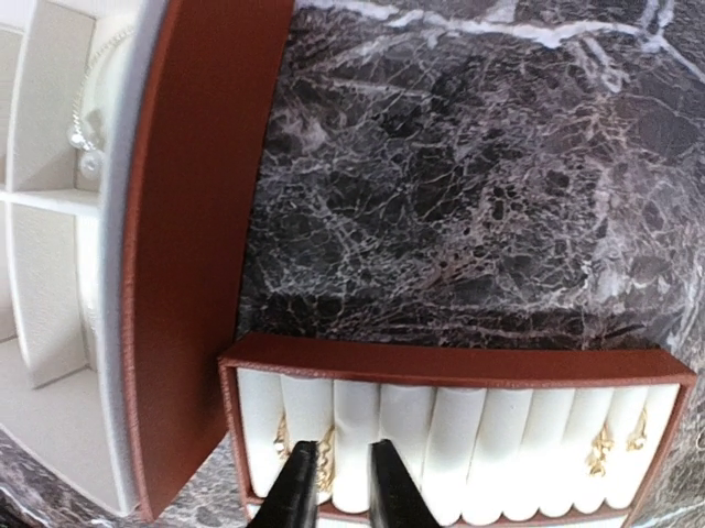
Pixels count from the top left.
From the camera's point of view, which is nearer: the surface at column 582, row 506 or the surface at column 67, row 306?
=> The surface at column 582, row 506
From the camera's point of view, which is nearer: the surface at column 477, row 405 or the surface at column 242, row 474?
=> The surface at column 477, row 405
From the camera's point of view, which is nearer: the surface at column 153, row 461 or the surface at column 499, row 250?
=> The surface at column 153, row 461
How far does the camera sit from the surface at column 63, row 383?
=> 0.129 metres
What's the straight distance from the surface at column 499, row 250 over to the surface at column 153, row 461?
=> 0.121 metres
